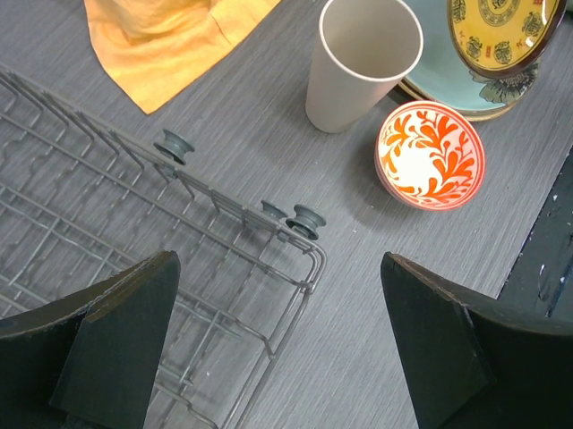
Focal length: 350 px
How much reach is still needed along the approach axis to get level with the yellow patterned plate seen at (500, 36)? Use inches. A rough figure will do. 10 in
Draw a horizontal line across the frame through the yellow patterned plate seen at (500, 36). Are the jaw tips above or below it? Below
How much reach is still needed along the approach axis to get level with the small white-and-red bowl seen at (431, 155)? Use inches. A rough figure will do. 9 in
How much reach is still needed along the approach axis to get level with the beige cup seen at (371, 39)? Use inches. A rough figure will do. 10 in
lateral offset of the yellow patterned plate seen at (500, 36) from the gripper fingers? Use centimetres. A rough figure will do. Right: 21 cm
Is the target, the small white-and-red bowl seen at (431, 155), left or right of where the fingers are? Right
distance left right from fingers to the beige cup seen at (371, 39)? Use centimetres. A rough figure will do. Right: 8 cm
